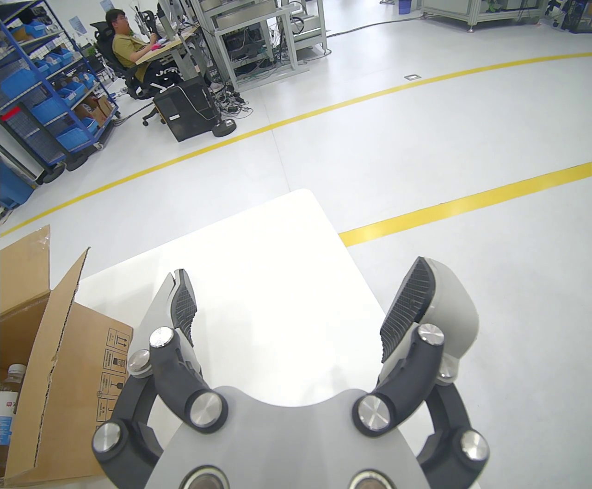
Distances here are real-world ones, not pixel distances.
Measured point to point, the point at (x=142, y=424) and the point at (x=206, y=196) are 1.73 metres apart.
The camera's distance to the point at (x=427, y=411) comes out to 0.26 metres.
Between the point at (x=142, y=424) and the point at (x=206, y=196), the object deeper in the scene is the point at (x=206, y=196).
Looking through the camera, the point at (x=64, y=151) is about 2.39 metres away.
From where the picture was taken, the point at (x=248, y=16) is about 2.34 metres away.
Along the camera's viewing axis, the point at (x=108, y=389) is 0.32 metres out.
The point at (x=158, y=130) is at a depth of 2.57 metres.
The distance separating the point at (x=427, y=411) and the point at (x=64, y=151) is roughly 3.77 metres.
